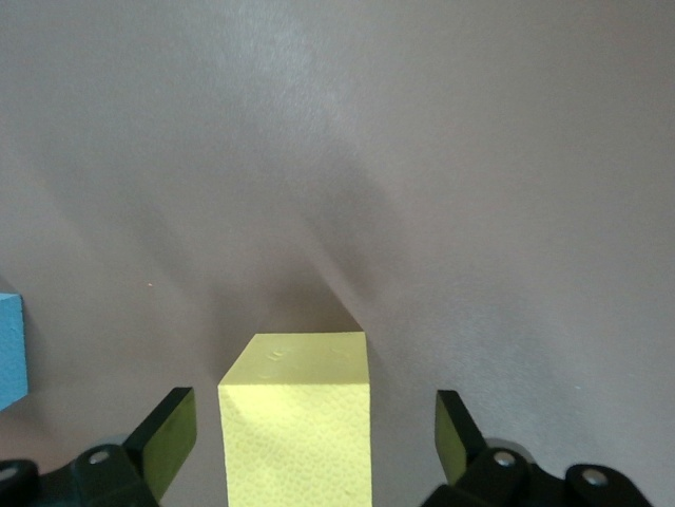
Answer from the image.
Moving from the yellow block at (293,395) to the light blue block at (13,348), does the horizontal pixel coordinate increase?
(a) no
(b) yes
(a) no
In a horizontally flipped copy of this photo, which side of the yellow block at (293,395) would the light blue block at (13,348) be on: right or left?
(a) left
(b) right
(b) right
